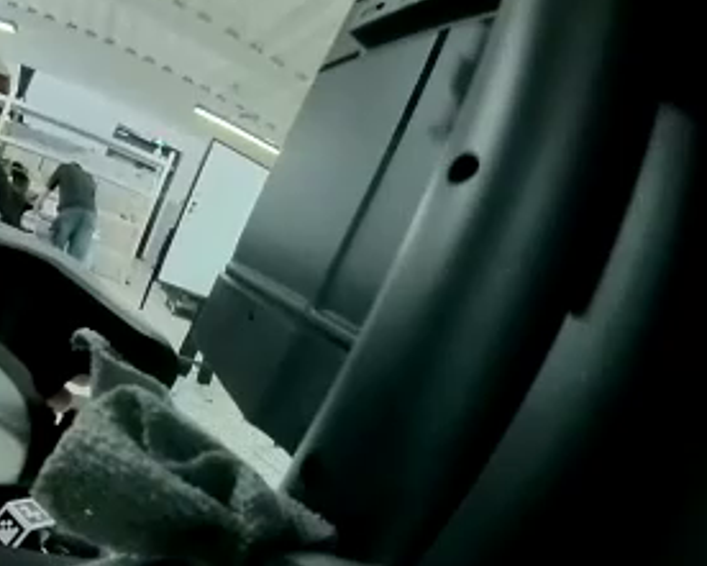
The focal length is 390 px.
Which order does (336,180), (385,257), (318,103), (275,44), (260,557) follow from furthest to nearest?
1. (275,44)
2. (318,103)
3. (336,180)
4. (385,257)
5. (260,557)

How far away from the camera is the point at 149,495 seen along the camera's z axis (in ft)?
0.250

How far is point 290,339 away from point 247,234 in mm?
260

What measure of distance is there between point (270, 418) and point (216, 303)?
0.763 ft

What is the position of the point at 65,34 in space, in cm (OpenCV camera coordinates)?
(-301.9, -305.7, 333.3)

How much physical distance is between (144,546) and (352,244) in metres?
0.321

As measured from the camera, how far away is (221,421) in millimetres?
2620

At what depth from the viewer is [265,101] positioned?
13.609 ft

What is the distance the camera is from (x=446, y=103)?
345 millimetres

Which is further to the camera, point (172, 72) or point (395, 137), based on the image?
point (172, 72)

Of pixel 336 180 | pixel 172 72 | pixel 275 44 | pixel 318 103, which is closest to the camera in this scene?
pixel 336 180

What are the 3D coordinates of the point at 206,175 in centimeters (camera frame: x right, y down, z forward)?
(-80.8, -63.9, 209.1)

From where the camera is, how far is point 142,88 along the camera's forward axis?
13.191ft

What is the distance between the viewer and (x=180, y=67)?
3873 mm

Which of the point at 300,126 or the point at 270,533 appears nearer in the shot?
the point at 270,533

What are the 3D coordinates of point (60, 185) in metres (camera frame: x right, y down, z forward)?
(-2.639, -1.029, 2.919)

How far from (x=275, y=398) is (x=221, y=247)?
206.5 centimetres

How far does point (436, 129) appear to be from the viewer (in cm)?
34.5

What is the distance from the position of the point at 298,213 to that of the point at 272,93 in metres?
3.975

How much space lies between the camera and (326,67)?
1.897 ft

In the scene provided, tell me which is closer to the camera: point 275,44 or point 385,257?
point 385,257

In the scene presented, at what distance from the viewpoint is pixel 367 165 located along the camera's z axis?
1.320 ft

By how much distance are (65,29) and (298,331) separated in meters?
5.235
